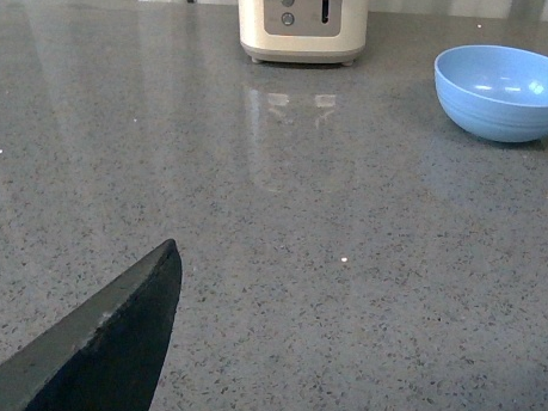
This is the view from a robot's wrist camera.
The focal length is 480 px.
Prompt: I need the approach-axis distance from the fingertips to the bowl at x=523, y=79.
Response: 0.378 meters

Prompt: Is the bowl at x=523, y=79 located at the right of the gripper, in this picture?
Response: Yep

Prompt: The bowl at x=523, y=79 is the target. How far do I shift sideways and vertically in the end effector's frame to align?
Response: Right by 0.187 meters, down by 0.103 meters

